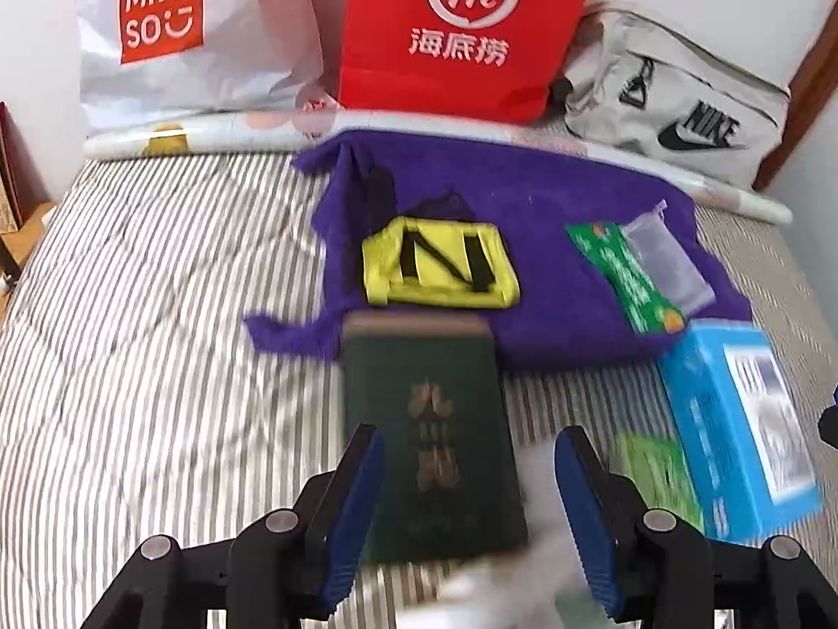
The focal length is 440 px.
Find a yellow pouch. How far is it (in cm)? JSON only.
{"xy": [438, 264], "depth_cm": 29.7}
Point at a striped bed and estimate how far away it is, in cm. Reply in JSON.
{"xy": [140, 372], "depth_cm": 22.4}
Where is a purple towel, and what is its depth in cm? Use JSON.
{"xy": [549, 199], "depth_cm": 40.0}
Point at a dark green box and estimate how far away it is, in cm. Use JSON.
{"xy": [427, 436], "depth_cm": 19.0}
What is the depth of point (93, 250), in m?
0.26
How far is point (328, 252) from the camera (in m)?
0.27
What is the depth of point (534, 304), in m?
0.32
